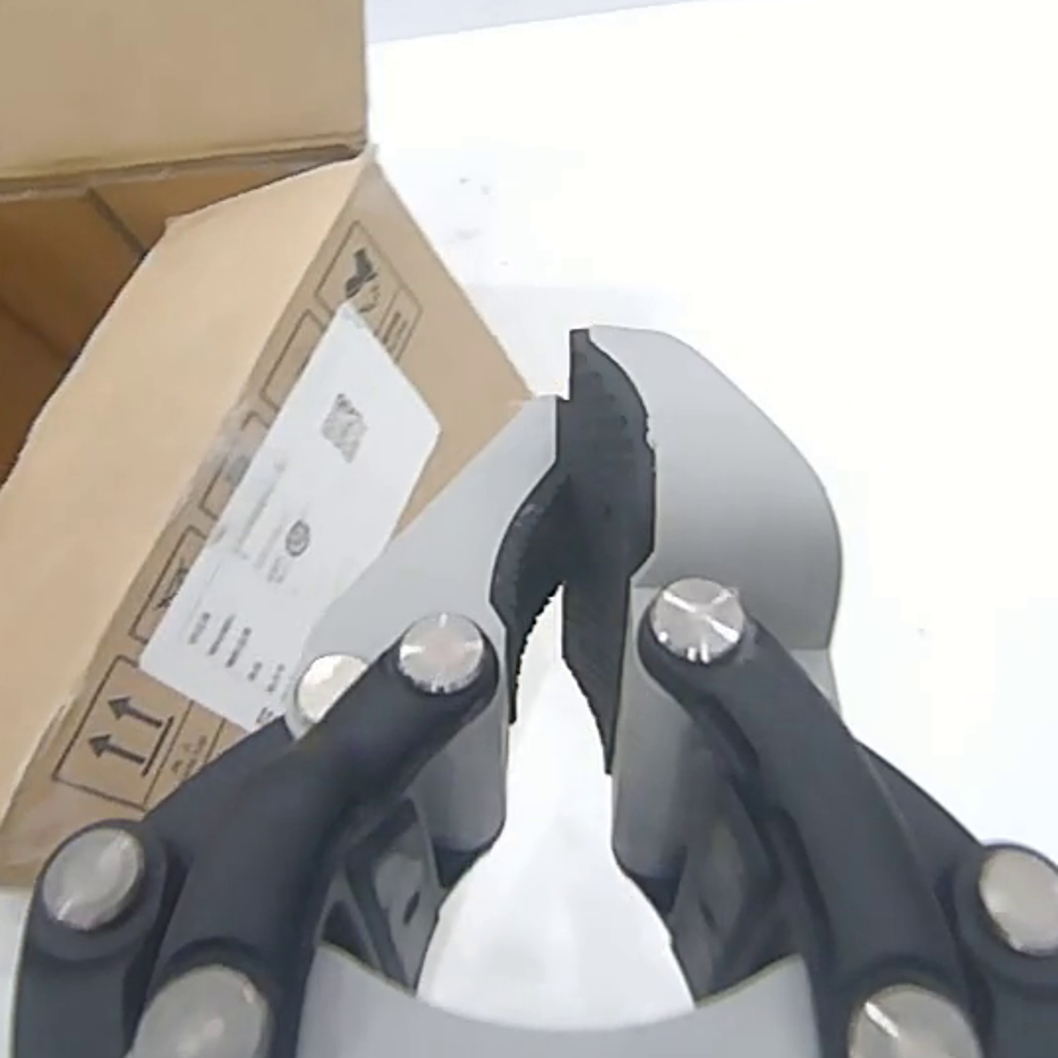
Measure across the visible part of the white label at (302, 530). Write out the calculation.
Real span ≈ 12.6 cm
Opposite edges: (203, 706), (396, 365)
Span in the image = sqrt((396 - 203)^2 + (706 - 365)^2) = 392 px
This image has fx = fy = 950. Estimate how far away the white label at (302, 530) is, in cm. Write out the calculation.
Distance = focal length * real span / span in the image = 950 * 12.6 / 392 = 30.5 cm
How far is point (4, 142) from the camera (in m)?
0.408
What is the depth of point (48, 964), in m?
0.061
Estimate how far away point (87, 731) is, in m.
0.249
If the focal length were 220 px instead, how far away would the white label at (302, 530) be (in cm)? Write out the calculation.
Distance = focal length * real span / span in the image = 220 * 12.6 / 392 = 7.1 cm
